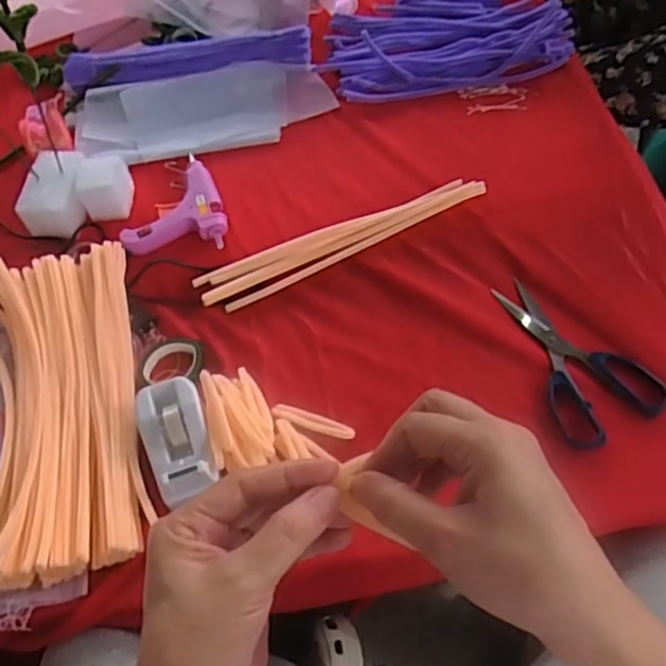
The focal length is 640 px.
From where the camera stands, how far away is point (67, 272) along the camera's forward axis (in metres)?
0.629

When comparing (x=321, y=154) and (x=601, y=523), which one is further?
(x=321, y=154)

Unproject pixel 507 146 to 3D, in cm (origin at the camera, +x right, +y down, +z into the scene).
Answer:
(19.6, -20.9, 72.2)

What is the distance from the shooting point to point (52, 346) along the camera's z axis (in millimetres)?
585

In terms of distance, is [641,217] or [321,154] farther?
[321,154]

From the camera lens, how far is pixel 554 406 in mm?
556

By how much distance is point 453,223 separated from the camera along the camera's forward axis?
0.668m

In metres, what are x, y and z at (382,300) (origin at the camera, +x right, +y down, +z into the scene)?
(0.049, -0.032, 0.638)

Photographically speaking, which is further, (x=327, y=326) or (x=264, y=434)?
(x=327, y=326)

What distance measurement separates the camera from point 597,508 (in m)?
0.521

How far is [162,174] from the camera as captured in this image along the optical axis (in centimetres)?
72.7

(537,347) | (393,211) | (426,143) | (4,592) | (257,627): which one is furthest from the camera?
(426,143)

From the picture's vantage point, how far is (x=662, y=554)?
0.511 meters

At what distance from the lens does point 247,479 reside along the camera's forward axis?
312 millimetres

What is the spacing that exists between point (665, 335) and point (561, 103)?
32.6 centimetres

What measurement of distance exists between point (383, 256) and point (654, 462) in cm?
30.9

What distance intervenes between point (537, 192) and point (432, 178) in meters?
0.113

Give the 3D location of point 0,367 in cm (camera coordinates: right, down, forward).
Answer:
(-30.2, 3.1, 58.5)

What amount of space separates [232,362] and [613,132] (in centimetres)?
50.6

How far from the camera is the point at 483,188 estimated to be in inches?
26.69

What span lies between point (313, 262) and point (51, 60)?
1.646 ft

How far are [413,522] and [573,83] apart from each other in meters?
0.680

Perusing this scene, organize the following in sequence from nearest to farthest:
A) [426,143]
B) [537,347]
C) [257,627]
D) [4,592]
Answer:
[257,627]
[4,592]
[537,347]
[426,143]
